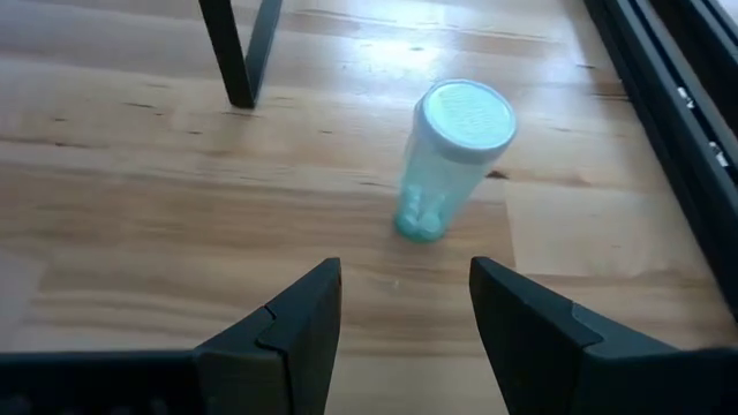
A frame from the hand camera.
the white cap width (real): 3cm.
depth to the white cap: 10cm.
